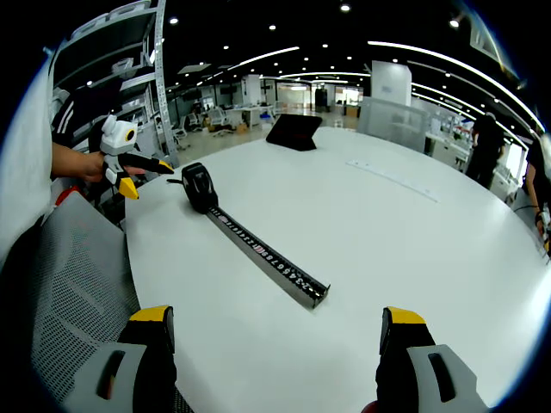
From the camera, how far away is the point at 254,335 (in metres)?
0.153

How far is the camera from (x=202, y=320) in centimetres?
16.4

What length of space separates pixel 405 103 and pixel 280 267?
5.764 m

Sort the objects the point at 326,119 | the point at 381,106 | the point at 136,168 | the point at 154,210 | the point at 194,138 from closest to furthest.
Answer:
the point at 136,168 → the point at 154,210 → the point at 381,106 → the point at 194,138 → the point at 326,119

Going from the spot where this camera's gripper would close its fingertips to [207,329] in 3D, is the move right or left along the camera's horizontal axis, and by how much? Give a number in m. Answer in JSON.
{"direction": "left", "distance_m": 0.078}

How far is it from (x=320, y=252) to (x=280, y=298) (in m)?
0.087

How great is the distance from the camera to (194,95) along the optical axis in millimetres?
4252

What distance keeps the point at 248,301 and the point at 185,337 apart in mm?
84

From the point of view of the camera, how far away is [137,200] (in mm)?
390

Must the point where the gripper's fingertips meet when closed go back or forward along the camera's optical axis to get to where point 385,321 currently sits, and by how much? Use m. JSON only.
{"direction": "back", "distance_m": 0.035}

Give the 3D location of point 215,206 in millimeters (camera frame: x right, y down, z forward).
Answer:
(-113, -21, 317)

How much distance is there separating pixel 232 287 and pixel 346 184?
1.079 ft

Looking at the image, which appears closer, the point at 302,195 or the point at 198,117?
the point at 302,195

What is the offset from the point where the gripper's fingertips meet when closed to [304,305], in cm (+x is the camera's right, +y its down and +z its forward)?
(2.4, 3.2, 5.5)

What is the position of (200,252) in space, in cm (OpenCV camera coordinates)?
(-11.3, 5.0, 24.5)

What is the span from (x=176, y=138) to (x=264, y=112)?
2.435m

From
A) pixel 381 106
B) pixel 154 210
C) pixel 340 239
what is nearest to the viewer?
pixel 340 239

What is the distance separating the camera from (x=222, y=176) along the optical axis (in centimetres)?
44.5

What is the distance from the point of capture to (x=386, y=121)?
2.893 ft

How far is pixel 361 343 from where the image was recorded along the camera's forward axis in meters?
0.138

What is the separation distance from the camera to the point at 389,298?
0.572ft

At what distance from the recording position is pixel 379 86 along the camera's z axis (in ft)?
11.842

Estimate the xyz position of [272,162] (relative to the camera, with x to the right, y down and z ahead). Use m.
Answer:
(-0.016, -0.164, 0.514)

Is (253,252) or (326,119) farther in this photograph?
(326,119)

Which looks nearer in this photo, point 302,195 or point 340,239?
point 340,239

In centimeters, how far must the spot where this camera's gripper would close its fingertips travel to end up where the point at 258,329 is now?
6.5

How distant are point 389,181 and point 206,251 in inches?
18.02
